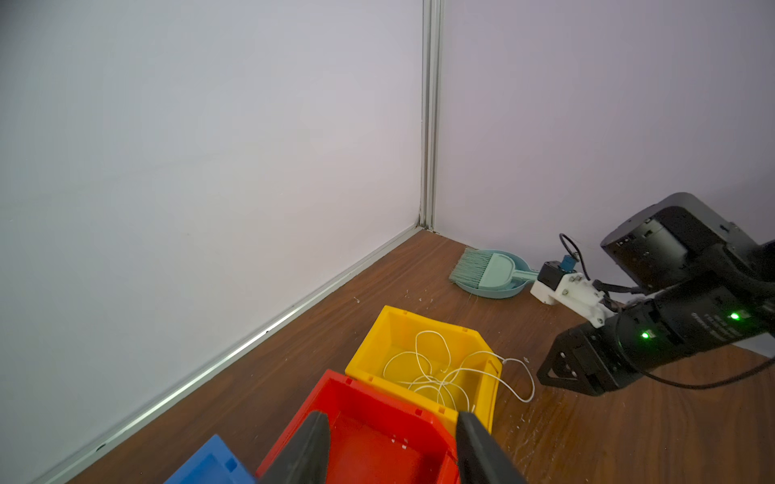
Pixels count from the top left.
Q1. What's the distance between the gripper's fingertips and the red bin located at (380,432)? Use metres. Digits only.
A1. 0.295

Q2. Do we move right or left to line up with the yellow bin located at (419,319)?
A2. right

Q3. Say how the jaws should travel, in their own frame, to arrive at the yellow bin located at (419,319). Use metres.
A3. 0.046 to the right, then 0.161 down, then 0.259 forward

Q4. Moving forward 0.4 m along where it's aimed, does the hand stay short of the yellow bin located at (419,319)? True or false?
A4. false

